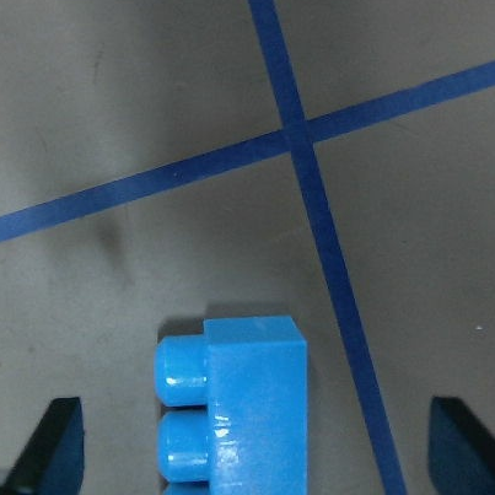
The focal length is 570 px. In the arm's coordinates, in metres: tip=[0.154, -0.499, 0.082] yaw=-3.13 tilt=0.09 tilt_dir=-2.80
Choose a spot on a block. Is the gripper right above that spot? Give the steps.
Block: pixel (241, 372)
Going straight down, the gripper lands at: (238, 345)
Error right in the image ≈ 0.001 m
Error up in the image ≈ -0.010 m
Image right, in the arm's axes = (cos(yaw), sin(yaw)) = (cos(-3.13), sin(-3.13)) = (-1.000, -0.012)
Image up, in the arm's axes = (-sin(yaw), cos(yaw)) = (0.012, -1.000)
Move = error right × image right + error up × image up = 0.001 × (-1.000, -0.012) + (-0.010) × (0.012, -1.000) = (-0.001, 0.010) m
Target = tip + move = (0.154, -0.499) + (-0.001, 0.010) = (0.153, -0.489) m
Distance to move = √((-0.001)² + 0.010²) = 0.010 m
Lined up (within 0.02 m)? 0.010 < 0.02, so yes
